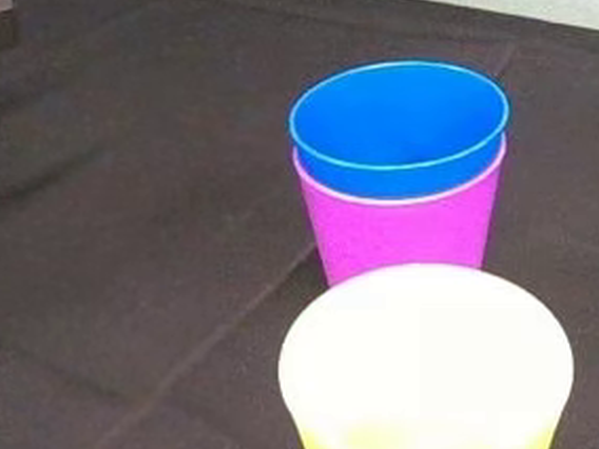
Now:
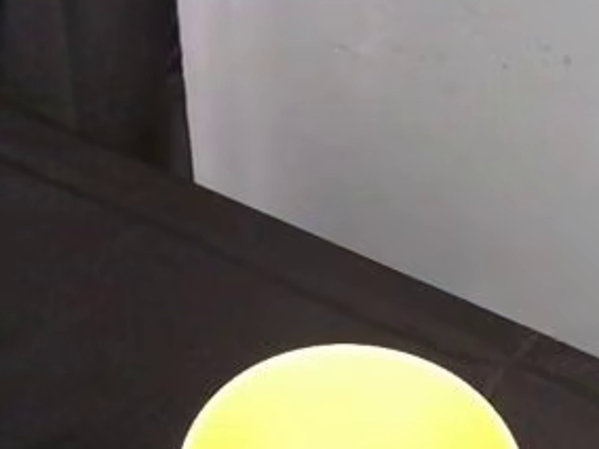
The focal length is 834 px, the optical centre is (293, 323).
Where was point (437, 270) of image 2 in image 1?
hidden
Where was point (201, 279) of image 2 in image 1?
[227, 23]
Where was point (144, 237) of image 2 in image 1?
[170, 3]
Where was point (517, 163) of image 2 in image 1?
out of view
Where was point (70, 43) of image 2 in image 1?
out of view
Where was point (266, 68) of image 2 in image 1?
out of view
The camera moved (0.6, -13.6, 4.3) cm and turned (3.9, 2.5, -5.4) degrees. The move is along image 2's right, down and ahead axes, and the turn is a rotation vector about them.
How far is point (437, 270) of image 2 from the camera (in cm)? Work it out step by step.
Same point in image 1: hidden, so can't triangulate
Depth by eye: about 85.4 cm
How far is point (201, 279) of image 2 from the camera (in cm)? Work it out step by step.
Same point in image 1: (227, 23)
Lens distortion: small
With the camera's turn undone = (227, 23) rotated by (-3.9, -2.5, 5.4) degrees = (218, 78)
Parallax in y = 78 - 279 = -201 px
Pixels from centre = 78 - 323 = -245 px
Depth = (focal length * move down - pixels from centre * move ahead) / parallax = (834 * (-13.6) - (-245) * 4.3) / (-201) = (-11342.4 - (-1053.5)) / (-201) = -10288.9 / (-201) = 51.2 cm
